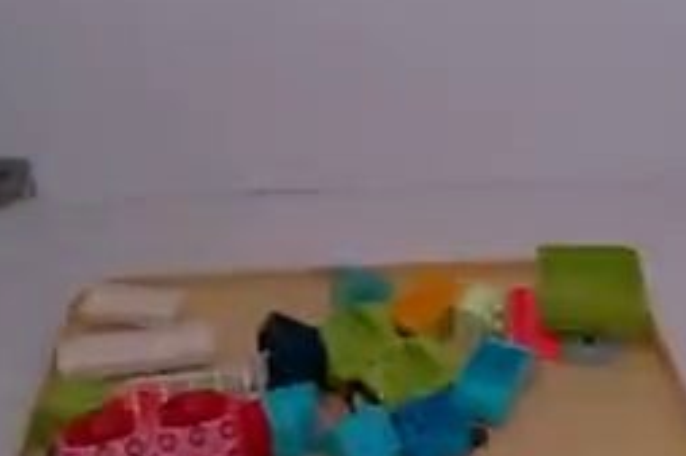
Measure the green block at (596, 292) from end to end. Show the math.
Actual span ≈ 6.4 cm
Opposite edges: (538, 292), (646, 292)
Span in pixels = 646 − 538 = 108 px
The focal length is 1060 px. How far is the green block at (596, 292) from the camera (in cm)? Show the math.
Depth = focal length × actual span ÷ span in pixels = 1060 × 6.4 ÷ 108 = 62.8 cm
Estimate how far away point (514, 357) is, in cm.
62.1
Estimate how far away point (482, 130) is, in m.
0.838
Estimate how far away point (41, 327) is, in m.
0.716
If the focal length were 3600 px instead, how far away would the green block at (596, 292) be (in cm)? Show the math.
Depth = focal length × actual span ÷ span in pixels = 3600 × 6.4 ÷ 108 = 213.3 cm
